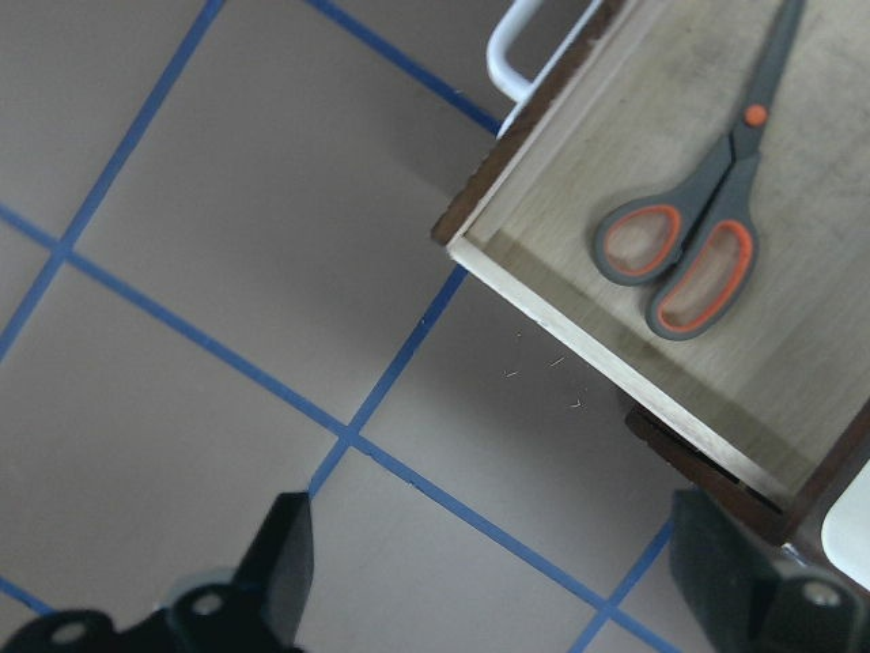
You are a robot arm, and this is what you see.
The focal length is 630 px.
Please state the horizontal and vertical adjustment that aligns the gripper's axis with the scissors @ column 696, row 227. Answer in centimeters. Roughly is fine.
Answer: Right by 13 centimeters, up by 9 centimeters.
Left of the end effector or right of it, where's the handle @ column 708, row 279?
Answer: Right.
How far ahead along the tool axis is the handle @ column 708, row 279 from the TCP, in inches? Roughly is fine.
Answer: About 7 inches.
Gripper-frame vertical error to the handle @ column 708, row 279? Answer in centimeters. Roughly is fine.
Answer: Up by 6 centimeters.
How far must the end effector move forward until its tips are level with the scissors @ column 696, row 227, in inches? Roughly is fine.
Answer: About 7 inches.
